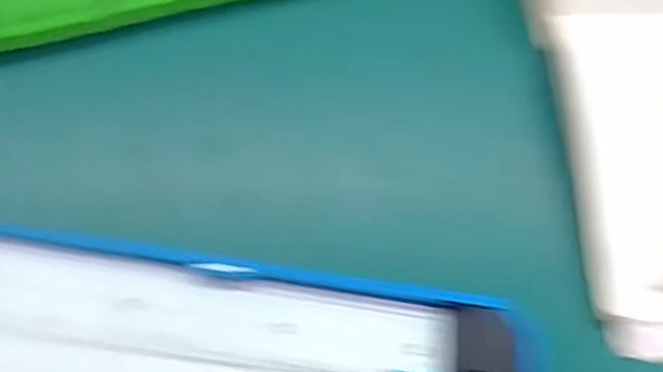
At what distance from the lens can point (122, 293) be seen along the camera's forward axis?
240 millimetres

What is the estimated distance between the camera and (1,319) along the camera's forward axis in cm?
23.2

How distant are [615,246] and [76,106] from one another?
20.4cm

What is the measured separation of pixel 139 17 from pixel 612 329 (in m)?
0.20

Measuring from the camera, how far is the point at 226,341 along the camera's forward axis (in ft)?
0.77

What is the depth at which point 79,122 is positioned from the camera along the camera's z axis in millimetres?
280

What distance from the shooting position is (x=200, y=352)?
0.771 feet

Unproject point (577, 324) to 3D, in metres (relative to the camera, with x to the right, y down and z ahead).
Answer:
(0.081, 0.046, 0.265)

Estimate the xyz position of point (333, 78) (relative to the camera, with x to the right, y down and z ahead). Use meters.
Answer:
(0.000, -0.045, 0.305)

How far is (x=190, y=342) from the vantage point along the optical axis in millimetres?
236

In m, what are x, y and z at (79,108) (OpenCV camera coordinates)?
(-0.101, -0.031, 0.281)

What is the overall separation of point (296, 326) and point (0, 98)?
14.7 centimetres

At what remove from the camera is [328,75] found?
30.4cm

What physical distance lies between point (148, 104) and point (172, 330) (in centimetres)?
9.7

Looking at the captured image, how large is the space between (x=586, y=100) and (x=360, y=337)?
12.0 centimetres

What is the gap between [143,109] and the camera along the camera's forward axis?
0.29 m

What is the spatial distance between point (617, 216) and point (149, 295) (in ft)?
0.53

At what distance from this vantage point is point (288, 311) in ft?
0.80
